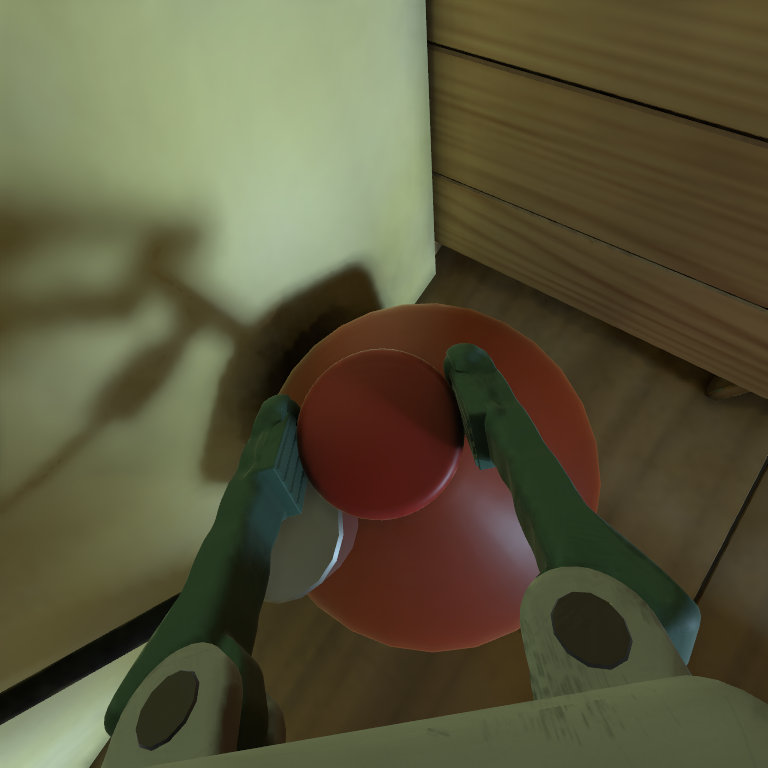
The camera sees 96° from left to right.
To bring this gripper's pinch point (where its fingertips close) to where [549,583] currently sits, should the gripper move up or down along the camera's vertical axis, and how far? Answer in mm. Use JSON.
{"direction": "down", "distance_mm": 23}

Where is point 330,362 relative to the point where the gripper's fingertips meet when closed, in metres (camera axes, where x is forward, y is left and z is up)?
(0.146, 0.041, 0.025)

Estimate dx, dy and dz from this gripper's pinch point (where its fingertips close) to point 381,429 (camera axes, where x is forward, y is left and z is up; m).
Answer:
(-0.018, -0.002, -0.008)

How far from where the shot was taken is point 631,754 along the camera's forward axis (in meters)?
0.029

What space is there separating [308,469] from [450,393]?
55 millimetres

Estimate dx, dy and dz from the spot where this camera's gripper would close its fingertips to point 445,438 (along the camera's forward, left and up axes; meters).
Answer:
(-0.022, -0.023, -0.010)

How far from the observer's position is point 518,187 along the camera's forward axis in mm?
360

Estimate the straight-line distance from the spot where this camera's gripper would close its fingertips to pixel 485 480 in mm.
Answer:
110

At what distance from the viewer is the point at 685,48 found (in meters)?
0.206

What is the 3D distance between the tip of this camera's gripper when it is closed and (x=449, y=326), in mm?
163

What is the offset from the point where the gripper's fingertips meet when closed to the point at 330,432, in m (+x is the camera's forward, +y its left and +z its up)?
(-0.015, 0.016, -0.009)

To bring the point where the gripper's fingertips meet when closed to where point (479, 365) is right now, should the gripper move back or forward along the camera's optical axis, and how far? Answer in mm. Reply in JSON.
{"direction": "back", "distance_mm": 20}

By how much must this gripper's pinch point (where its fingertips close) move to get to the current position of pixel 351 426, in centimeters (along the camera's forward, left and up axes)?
(-1.6, 0.8, -0.7)

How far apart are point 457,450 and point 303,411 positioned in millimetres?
55

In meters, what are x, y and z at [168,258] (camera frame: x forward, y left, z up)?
(0.203, 0.127, 0.074)

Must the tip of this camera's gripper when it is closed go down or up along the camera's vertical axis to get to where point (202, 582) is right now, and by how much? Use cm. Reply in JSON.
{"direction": "down", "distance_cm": 3.5}

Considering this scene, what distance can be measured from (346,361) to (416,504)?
5.5 centimetres

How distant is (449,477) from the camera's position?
0.365ft

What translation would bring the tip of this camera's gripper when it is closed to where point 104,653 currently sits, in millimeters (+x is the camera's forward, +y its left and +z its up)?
(15, 119, -110)

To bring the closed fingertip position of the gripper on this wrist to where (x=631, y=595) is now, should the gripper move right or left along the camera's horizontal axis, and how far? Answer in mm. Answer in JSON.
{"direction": "right", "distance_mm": 38}
